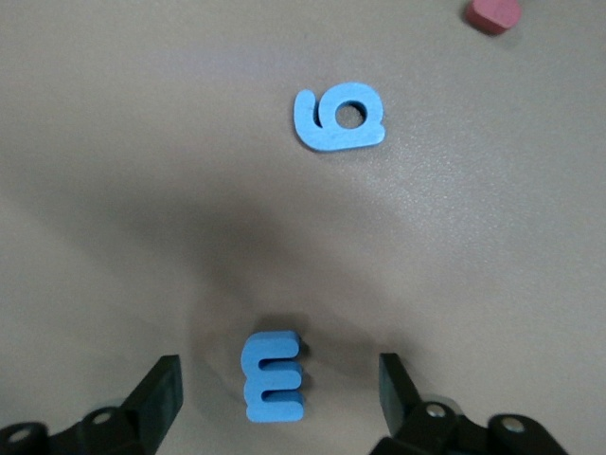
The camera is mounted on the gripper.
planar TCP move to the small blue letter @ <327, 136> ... Right: 0.7 inches, up: 3.8 inches.
